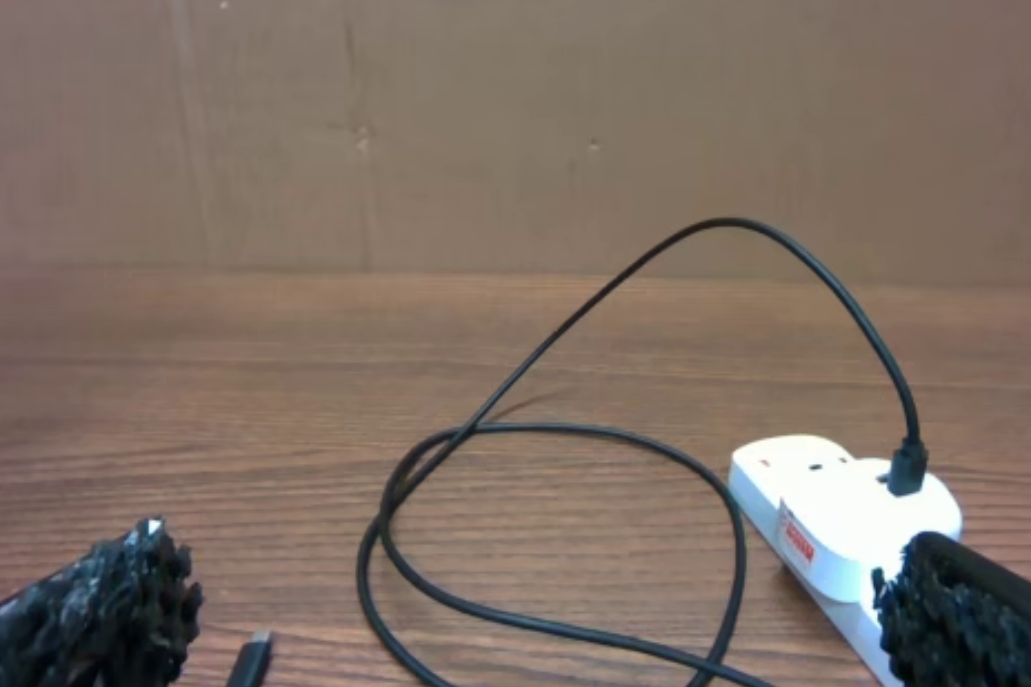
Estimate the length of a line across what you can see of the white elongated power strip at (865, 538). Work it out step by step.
Actual span ≈ 7.1 cm
Edges: (804, 588), (938, 481)
Span in pixels = √((938 - 804)² + (588 - 481)²) = 171 px
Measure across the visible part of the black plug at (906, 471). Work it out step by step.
Actual span ≈ 2.3 cm
Edges: (901, 494), (915, 440)
Span in pixels = √((915 - 901)² + (494 - 440)²) = 56 px
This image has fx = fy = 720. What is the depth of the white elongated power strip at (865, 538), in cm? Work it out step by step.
Distance = focal length · actual span / span in pixels = 720 · 7.1 / 171 = 29.9 cm
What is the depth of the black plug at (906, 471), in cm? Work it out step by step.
Distance = focal length · actual span / span in pixels = 720 · 2.3 / 56 = 29.6 cm
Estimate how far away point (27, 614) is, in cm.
6.6
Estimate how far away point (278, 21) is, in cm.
55.8
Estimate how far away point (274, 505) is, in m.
0.368
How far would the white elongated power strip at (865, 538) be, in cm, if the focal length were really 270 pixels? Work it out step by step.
Distance = focal length · actual span / span in pixels = 270 · 7.1 / 171 = 11.2 cm
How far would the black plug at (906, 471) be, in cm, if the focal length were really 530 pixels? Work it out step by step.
Distance = focal length · actual span / span in pixels = 530 · 2.3 / 56 = 21.8 cm
